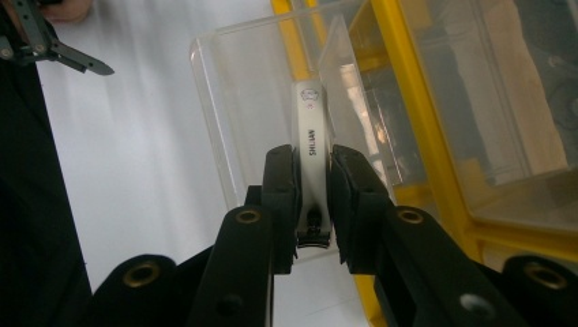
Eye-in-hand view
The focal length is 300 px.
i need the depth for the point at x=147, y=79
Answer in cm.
Maybe 33.5 cm.
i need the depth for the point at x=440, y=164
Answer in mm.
About 131 mm from the camera.
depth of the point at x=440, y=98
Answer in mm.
It's 131 mm away.
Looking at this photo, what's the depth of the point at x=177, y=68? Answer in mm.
Around 338 mm.
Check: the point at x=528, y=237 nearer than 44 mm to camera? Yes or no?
No
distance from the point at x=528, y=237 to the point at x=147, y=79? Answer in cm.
roughly 35.7 cm
